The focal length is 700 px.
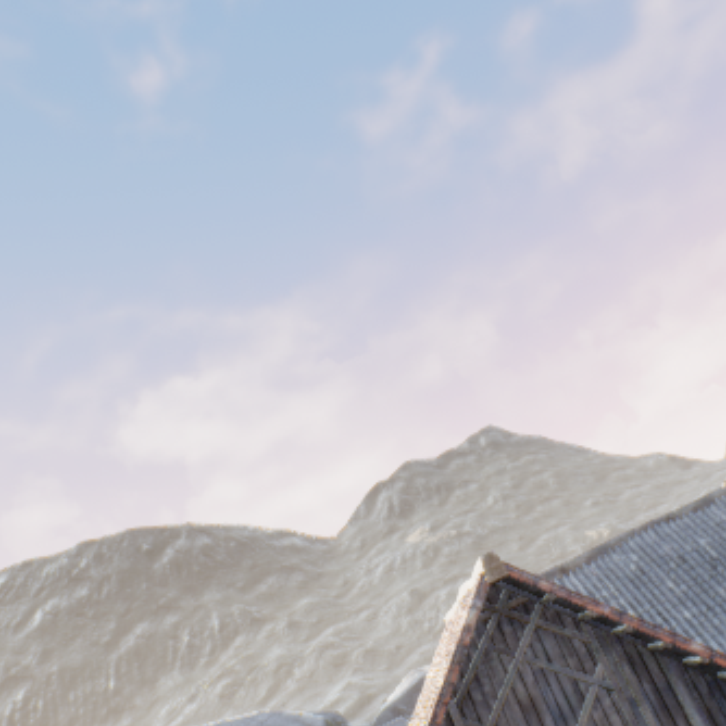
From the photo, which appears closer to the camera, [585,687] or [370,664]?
[585,687]

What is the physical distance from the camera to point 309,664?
74.1 meters

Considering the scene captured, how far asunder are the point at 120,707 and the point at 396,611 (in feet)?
108

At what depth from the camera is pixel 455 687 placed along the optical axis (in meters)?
8.82

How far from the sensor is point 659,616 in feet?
47.0

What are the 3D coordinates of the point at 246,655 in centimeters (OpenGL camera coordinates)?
(-1276, -3326, -8393)

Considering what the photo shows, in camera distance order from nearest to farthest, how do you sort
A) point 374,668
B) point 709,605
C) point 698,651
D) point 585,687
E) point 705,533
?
point 698,651 < point 585,687 < point 709,605 < point 705,533 < point 374,668

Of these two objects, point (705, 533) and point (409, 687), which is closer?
point (705, 533)

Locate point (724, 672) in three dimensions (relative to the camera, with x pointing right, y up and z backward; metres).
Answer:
(4.44, -3.74, -8.42)

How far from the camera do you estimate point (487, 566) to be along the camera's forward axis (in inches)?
343

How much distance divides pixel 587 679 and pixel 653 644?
92 cm

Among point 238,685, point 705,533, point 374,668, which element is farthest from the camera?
point 238,685

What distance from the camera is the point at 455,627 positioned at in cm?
1029

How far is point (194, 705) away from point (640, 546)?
72.3m

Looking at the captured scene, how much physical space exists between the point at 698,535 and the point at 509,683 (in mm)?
9137

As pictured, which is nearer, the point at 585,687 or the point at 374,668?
the point at 585,687

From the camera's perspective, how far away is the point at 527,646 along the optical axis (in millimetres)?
8935

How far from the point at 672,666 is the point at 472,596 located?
2699mm

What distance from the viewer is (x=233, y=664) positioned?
82676 mm

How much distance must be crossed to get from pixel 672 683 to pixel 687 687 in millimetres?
185

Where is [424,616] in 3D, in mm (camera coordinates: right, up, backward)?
(7258, -27369, -77785)

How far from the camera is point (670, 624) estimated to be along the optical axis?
1415cm

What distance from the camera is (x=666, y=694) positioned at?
8.63m
